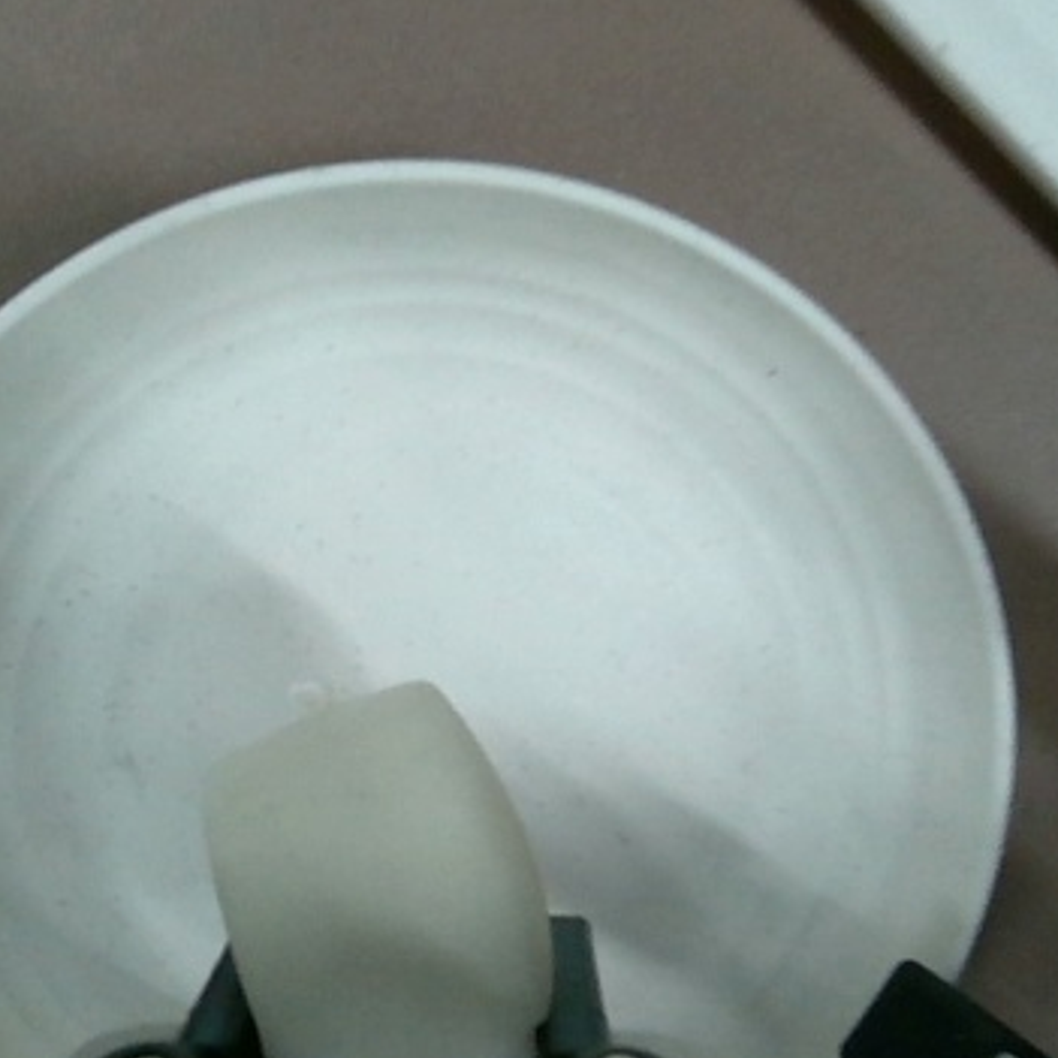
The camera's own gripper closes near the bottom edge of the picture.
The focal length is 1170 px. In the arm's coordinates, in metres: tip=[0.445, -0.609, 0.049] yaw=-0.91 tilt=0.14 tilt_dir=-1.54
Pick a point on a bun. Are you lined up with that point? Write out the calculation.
Bun: pixel (381, 981)
Spot straight below the gripper: (412, 1027)
Error right in the image ≈ -0.004 m
Error up in the image ≈ 0.024 m
Image right, in the arm's axes = (cos(yaw), sin(yaw)) = (cos(-0.91), sin(-0.91)) = (0.614, -0.790)
Image up, in the arm's axes = (-sin(yaw), cos(yaw)) = (0.790, 0.614)
Move = error right × image right + error up × image up = -0.004 × (0.614, -0.790) + 0.024 × (0.790, 0.614) = (0.017, 0.018) m
Target = tip + move = (0.445, -0.609) + (0.017, 0.018) = (0.462, -0.591) m
Distance to move = √(0.017² + 0.018²) = 0.025 m
Lined up (within 0.02 m)? 0.025 ≥ 0.02, so no
